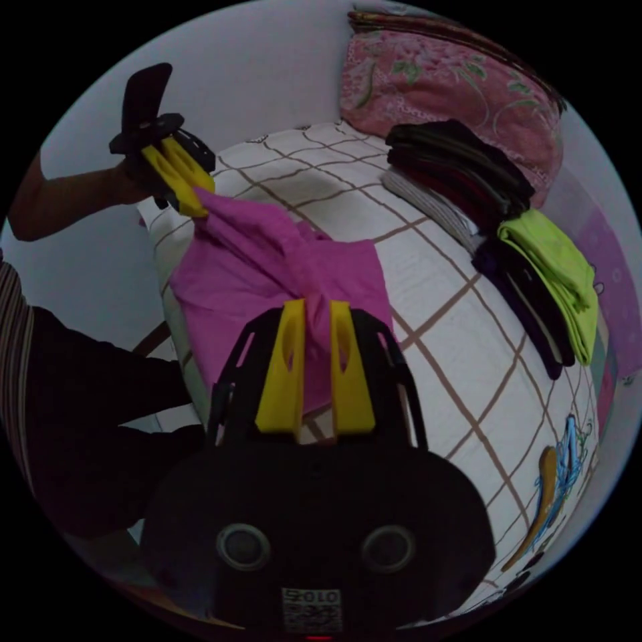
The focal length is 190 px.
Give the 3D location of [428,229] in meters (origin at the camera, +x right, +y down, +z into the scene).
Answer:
(0.305, -0.287, 0.452)

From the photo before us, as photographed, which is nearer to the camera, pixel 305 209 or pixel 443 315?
pixel 443 315

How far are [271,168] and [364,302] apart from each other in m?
0.701

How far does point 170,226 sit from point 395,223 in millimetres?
754

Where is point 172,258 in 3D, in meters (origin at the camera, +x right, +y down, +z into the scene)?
(-0.440, -0.206, 0.426)

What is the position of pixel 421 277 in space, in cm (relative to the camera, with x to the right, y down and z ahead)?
(22.6, -11.9, 38.9)

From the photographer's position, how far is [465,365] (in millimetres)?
317

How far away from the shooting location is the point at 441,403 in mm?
296

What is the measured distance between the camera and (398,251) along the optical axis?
0.415 meters

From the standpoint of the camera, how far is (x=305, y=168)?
0.576 meters

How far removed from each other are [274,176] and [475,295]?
763mm

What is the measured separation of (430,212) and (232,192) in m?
0.666

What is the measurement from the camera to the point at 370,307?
1.108 ft

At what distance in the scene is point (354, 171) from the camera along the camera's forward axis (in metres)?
0.573

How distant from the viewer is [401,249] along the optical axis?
0.417 meters

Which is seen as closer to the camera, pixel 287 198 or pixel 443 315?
pixel 443 315

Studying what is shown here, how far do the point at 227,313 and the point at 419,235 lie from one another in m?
0.510

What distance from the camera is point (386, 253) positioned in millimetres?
412

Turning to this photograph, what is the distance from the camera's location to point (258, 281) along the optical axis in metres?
0.321

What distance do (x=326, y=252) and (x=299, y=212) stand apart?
199 millimetres

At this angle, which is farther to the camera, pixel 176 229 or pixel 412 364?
pixel 176 229
